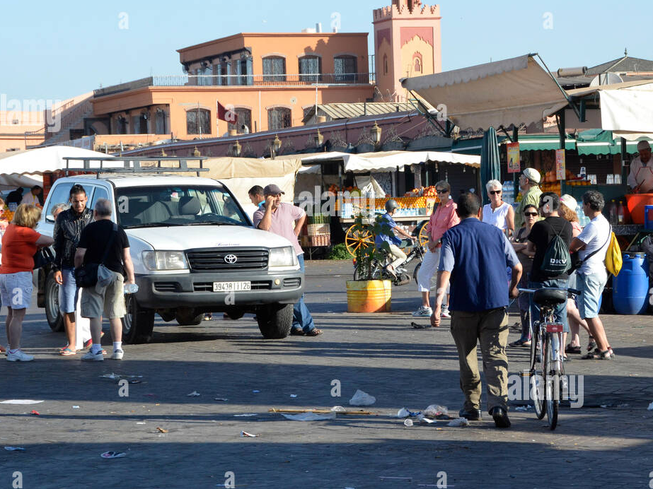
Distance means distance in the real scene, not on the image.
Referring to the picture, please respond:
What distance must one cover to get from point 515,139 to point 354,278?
3993mm

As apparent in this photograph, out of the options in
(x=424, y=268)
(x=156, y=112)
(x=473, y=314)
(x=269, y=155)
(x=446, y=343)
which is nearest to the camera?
(x=473, y=314)

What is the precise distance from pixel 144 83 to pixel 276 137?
113ft

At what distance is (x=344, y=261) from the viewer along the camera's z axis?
3094cm

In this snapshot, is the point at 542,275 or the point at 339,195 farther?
the point at 339,195

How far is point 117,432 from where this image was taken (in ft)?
28.5

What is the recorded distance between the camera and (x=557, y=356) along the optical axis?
8848mm

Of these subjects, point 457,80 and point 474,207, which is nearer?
point 474,207

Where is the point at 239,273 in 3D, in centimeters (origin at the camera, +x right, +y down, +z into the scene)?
(-107, 35, 1375)

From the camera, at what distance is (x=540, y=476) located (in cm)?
695

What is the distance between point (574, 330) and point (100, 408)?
5.47m

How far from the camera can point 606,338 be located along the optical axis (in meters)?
13.0

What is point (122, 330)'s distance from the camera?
14.5 meters

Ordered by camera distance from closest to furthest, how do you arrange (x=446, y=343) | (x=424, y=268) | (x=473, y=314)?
1. (x=473, y=314)
2. (x=446, y=343)
3. (x=424, y=268)

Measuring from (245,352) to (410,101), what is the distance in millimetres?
39392

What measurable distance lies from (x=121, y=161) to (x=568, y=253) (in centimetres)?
795

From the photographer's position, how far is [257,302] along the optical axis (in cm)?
1380

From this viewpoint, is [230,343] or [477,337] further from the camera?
[230,343]

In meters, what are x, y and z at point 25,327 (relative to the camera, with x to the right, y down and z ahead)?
(-4.64, 1.28, 17.28)

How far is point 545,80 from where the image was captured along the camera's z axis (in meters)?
16.6

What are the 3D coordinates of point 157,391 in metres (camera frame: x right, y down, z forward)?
(-1.61, 1.41, 10.69)

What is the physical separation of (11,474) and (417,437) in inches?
117

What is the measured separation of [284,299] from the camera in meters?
14.0
